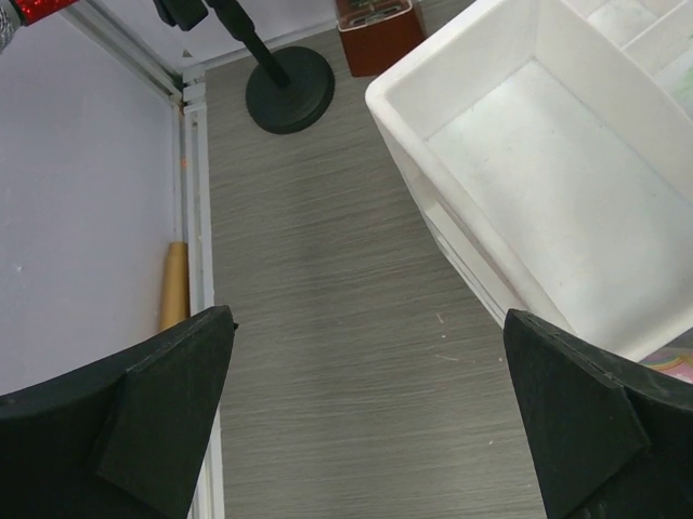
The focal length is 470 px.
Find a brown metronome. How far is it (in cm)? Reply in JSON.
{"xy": [379, 24], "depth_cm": 47.4}
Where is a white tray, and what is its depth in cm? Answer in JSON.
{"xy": [596, 218], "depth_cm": 23.9}
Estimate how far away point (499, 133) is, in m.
0.263
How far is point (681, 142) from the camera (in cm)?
20.6
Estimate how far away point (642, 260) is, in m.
0.228
